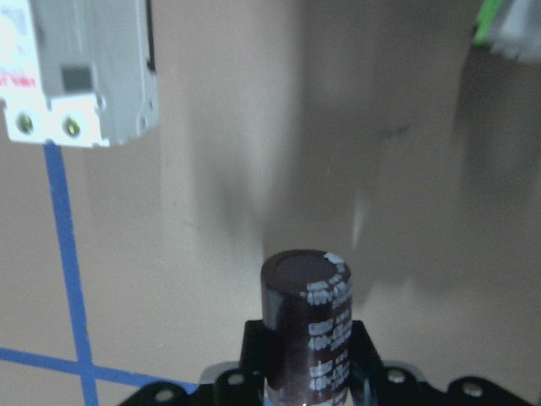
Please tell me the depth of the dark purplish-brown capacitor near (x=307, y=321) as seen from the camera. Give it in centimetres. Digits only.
12.4
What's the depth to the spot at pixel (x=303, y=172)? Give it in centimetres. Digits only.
16.2
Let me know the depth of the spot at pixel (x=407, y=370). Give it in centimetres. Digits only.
11.6
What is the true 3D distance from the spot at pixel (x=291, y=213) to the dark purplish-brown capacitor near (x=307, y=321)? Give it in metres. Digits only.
0.056
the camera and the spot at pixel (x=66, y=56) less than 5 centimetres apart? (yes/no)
no
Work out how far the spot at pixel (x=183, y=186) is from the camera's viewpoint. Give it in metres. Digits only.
0.174
